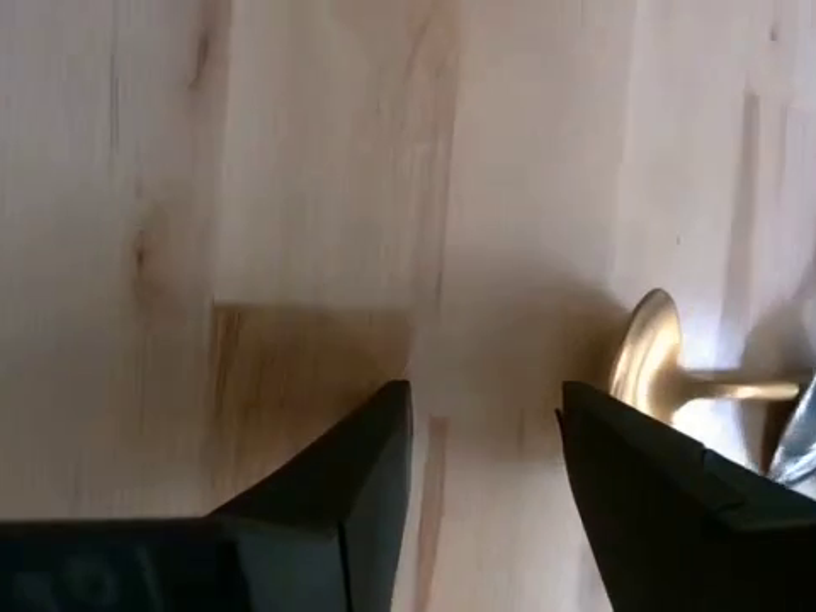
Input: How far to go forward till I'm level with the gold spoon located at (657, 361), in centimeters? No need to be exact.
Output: 2
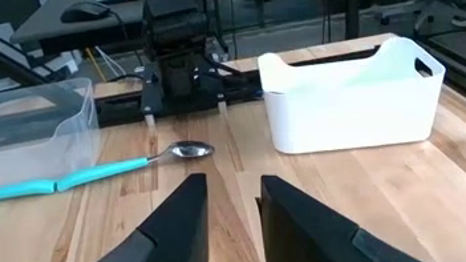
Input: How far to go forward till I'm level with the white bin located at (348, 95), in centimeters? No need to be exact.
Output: 34
